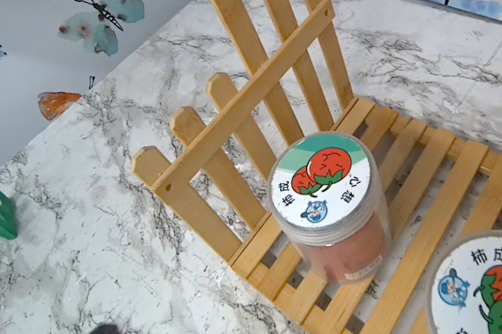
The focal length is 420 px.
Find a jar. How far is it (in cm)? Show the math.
Pixel: (326, 199)
Edges: (278, 222), (384, 195)
Size in pixels = sqrt((384 - 278)^2 + (222 - 195)^2) = 109 px
Real size ≈ 7.8 cm
Depth = focal length * real size / size in pixels = 420 * 7.8 / 109 = 30.1 cm
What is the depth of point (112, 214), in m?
0.488
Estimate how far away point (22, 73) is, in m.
0.646
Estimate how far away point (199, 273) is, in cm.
41.1
